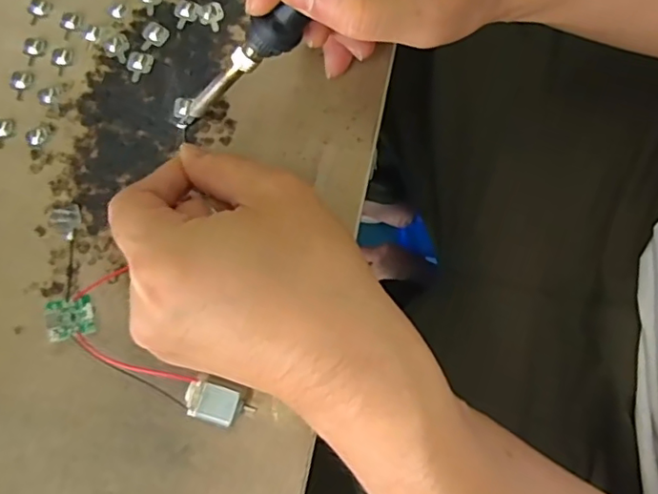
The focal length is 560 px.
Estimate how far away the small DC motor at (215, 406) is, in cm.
25.3
